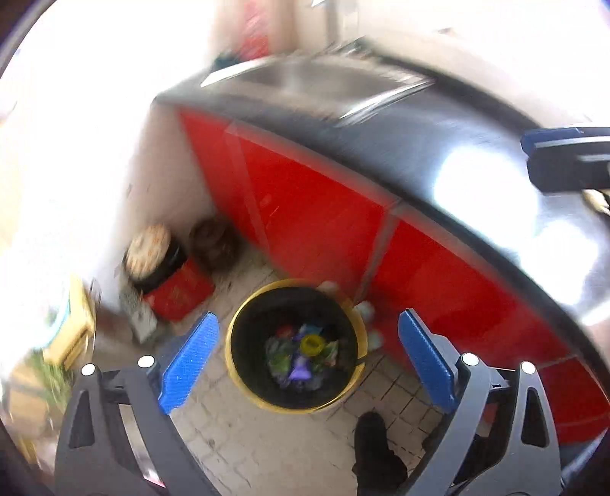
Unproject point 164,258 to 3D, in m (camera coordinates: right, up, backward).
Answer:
(-0.493, -0.036, -0.709)

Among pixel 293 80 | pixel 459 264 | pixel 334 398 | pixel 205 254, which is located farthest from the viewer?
pixel 205 254

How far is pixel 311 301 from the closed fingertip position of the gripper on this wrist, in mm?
370

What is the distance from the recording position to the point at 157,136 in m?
0.633

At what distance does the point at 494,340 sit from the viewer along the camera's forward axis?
273 mm

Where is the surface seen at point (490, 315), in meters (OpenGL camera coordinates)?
(0.271, -0.100, -0.255)

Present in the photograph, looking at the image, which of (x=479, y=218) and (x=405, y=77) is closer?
(x=479, y=218)

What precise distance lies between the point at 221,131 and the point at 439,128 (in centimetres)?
46.4

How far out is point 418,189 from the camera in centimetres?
20.5

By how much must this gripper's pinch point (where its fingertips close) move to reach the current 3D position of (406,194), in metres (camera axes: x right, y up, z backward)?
(0.098, 0.086, -0.079)

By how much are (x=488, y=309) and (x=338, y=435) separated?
0.705 meters

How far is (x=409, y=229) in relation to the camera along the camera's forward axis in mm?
288

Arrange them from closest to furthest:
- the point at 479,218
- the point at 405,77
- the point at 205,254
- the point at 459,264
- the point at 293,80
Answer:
the point at 479,218, the point at 459,264, the point at 405,77, the point at 293,80, the point at 205,254

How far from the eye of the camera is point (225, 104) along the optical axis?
0.349m

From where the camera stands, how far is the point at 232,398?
0.719 meters

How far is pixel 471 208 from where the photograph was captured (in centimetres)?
19.1

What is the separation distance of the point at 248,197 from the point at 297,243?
0.200 meters

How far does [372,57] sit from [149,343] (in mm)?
1260

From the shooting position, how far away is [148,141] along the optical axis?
618 mm

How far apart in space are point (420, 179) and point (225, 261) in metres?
0.878

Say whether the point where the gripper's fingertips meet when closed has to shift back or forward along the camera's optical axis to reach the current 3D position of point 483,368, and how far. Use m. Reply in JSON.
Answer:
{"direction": "back", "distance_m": 0.074}

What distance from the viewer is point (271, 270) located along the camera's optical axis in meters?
1.023

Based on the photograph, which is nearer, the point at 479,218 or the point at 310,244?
the point at 479,218

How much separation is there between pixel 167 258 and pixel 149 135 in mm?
442

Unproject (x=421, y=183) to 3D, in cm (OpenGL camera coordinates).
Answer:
(11.6, 6.5, -20.9)

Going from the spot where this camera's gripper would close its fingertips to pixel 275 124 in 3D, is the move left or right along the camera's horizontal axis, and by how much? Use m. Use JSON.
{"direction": "left", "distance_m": 0.041}

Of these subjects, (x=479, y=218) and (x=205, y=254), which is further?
(x=205, y=254)
